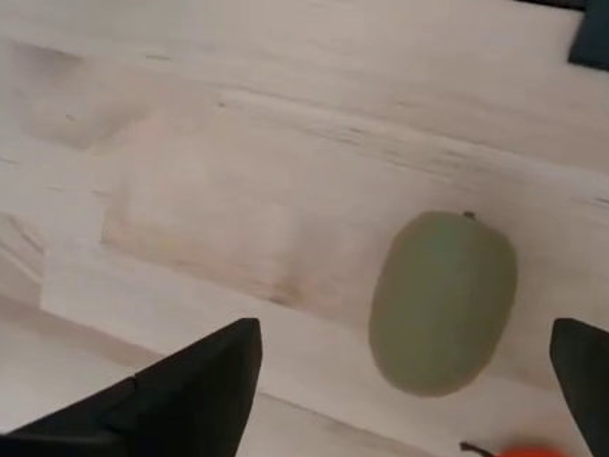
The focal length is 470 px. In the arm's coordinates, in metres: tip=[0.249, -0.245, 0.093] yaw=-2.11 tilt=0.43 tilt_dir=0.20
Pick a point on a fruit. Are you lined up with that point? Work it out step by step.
Fruit: at (442, 305)
Going straight down, the gripper lands at: (442, 312)
Gap right in the image ≈ 0.000 m
Gap up in the image ≈ 0.002 m
Image right, in the arm's axes = (cos(yaw), sin(yaw)) = (cos(-2.11), sin(-2.11)) = (-0.513, -0.858)
Image up, in the arm's axes = (-sin(yaw), cos(yaw)) = (0.858, -0.513)
Move = gap right · image right + gap up · image up = 0.000 · (-0.513, -0.858) + 0.002 · (0.858, -0.513) = (0.002, -0.001) m
Goal = tip + move = (0.249, -0.245) + (0.002, -0.001) = (0.251, -0.246) m
Distance to move = √(0.002² + (-0.001)²) = 0.002 m
Lined up (within 0.02 m)? 0.002 < 0.02, so yes
